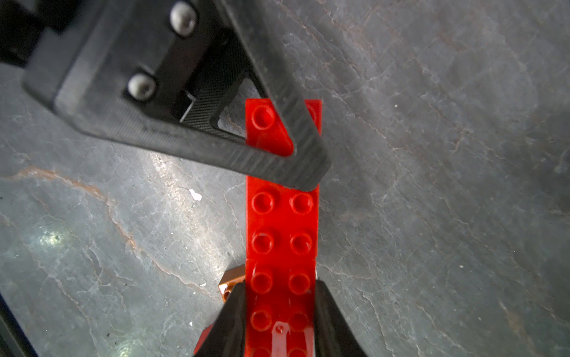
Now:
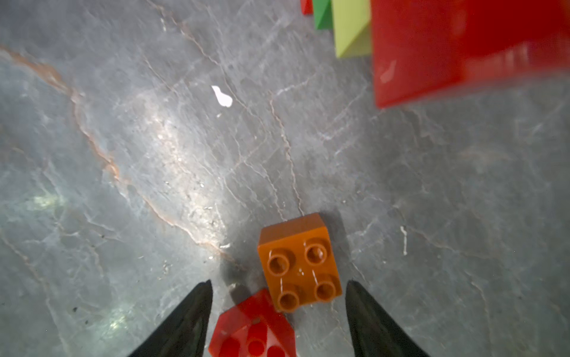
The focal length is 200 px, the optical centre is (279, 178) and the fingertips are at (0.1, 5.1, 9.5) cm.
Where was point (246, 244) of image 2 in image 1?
[216, 283]
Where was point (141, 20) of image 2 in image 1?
[146, 157]
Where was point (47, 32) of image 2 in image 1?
[93, 168]
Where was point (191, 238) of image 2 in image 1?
[181, 281]
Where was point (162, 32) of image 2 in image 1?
[159, 163]
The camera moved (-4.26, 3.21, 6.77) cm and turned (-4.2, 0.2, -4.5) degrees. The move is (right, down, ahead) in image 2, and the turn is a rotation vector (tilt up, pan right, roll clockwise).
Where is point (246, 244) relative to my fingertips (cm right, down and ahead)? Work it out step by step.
Same point in image 1: (216, 283)
Lens distortion: small
With the camera's turn undone = (216, 283) rotated by (4.2, -0.2, 4.5) degrees = (210, 260)
Shift in x = 210 - 246 = -36 px
Pixels from centre = 210 - 279 = -69 px
Depth = (focal length · move right - pixels from centre · move ahead) / shift = (200 · (-4.26) - (-69) · 6.77) / (-36) = (-852 - (-467.13)) / (-36) = -384.87 / (-36) = 10.7 cm
Right of the camera ≈ -1.8 cm
Down from the camera ≈ 3.3 cm
Offset = (right, down, depth) - fingertips = (-1.8, 3.3, 10.7) - (0.1, 5.1, 9.5) = (-1.9, -1.8, 1.2) cm
Between the fingers? no
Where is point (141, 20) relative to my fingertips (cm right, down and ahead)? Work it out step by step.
Same point in image 1: (146, 157)
Lens distortion: small
With the camera's turn undone = (146, 157) rotated by (4.2, -0.2, 4.5) degrees = (146, 131)
Shift in y = 131 - 20 = 111 px
Pixels from centre = 131 - 178 = -47 px
Depth = (focal length · move down - pixels from centre · move ahead) / shift = (200 · 3.21 - (-47) · 6.77) / 111 = (642 - (-318.19)) / 111 = 960.19 / 111 = 8.7 cm
Right of the camera ≈ -6.0 cm
Down from the camera ≈ -6.4 cm
Offset = (right, down, depth) - fingertips = (-6.0, -6.4, 8.7) - (0.1, 5.1, 9.5) = (-6.1, -11.5, -0.8) cm
Between the fingers? no
